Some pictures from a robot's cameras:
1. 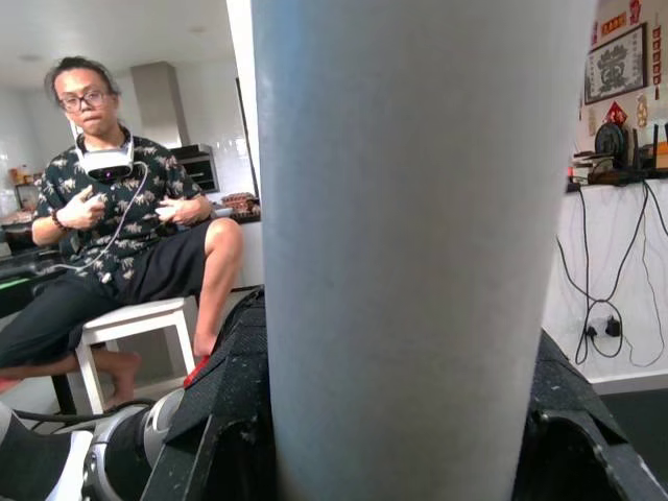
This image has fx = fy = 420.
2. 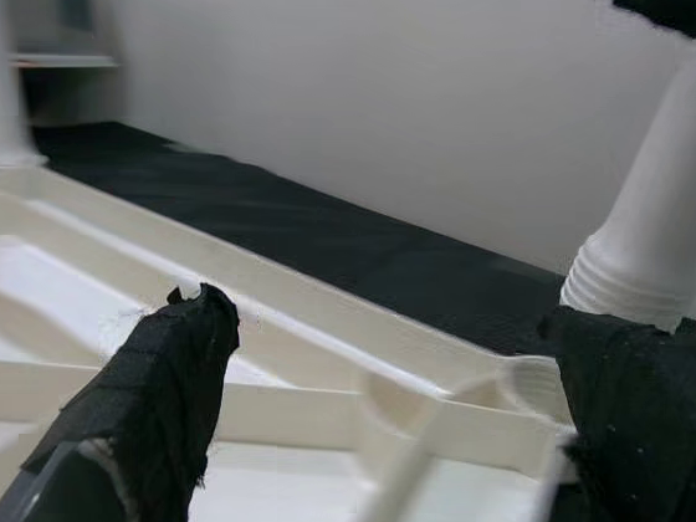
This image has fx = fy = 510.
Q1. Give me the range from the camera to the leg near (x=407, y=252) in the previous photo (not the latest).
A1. 0.050 m

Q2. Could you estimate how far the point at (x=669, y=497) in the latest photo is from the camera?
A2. 0.065 m

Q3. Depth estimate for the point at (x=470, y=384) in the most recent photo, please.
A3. 0.264 m

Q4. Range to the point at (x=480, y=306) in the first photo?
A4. 0.053 m

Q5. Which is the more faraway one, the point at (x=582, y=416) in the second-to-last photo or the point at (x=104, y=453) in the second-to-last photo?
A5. the point at (x=104, y=453) in the second-to-last photo

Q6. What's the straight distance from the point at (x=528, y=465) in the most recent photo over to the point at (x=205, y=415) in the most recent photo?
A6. 0.199 m

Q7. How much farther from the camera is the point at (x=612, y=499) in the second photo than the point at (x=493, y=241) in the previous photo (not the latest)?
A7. 0.024 m

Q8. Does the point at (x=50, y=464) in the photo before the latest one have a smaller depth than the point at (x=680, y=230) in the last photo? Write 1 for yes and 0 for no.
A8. 0

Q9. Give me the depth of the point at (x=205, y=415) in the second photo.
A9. 0.086 m

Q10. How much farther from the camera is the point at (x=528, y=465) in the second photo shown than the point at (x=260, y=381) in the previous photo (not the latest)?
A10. 0.172 m

